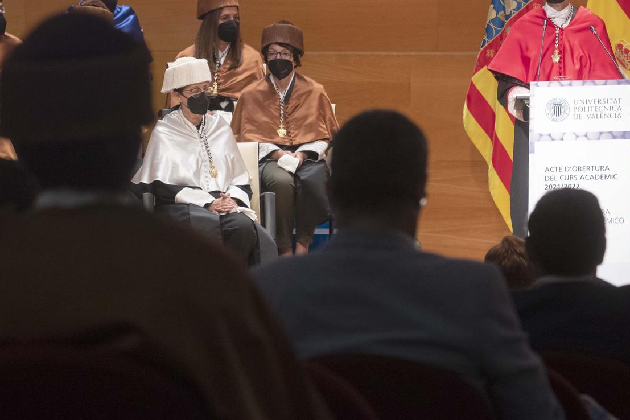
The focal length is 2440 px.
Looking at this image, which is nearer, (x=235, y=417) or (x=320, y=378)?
(x=235, y=417)

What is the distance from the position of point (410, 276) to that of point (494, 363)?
0.20 metres

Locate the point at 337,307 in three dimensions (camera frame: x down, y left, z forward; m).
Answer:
(0.15, -0.03, 3.78)

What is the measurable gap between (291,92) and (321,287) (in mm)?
10894

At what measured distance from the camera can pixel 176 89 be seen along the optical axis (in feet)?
44.7

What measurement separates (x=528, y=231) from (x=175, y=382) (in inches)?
103

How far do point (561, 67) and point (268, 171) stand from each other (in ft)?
7.14

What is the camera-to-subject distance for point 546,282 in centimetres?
491

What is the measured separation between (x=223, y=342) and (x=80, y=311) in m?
0.17

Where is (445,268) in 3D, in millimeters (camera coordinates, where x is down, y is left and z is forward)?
(88, -198, 3711)

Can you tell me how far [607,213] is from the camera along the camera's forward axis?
1234 centimetres

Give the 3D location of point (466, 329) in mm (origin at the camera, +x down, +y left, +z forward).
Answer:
(179, -228, 3675)

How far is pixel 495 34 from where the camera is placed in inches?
625

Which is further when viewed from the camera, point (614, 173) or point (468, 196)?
point (468, 196)

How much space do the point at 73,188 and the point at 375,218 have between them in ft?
3.33

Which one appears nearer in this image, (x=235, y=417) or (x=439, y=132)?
(x=235, y=417)

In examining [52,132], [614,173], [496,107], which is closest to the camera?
[52,132]

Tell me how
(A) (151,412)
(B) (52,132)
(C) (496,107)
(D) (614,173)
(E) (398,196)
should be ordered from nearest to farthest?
(A) (151,412)
(B) (52,132)
(E) (398,196)
(D) (614,173)
(C) (496,107)

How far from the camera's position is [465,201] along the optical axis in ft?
55.1

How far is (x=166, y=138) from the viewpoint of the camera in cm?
1340

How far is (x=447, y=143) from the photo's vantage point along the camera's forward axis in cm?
1682

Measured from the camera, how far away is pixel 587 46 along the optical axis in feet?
48.4

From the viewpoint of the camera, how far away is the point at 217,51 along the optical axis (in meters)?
15.0
